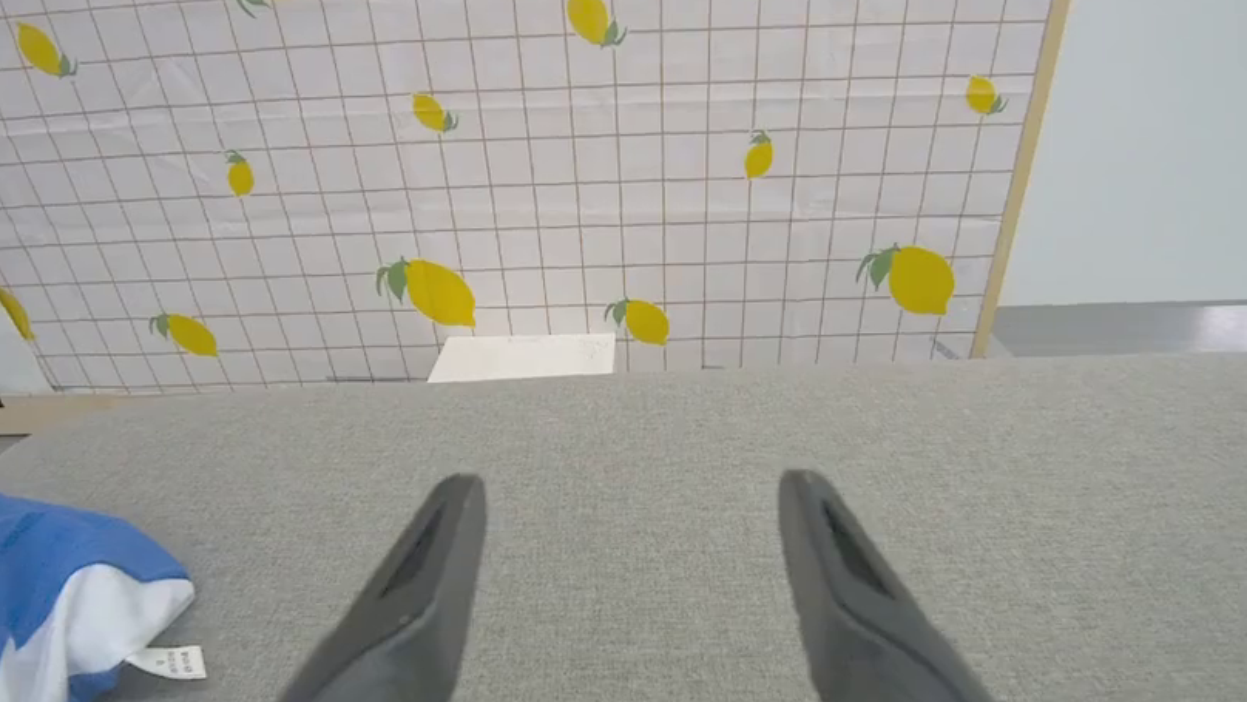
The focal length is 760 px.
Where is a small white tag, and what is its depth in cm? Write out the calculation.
Position in the image: (165, 661)
Edge pixels: (127, 662), (202, 662)
Span in the image = 202 - 127 = 75 px
Physical span ≈ 2.4 cm
Distance = focal length * physical span / span in the image = 760 * 2.4 / 75 = 24.3 cm
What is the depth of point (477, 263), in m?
0.907
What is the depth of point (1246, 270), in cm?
107.0
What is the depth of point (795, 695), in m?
0.245
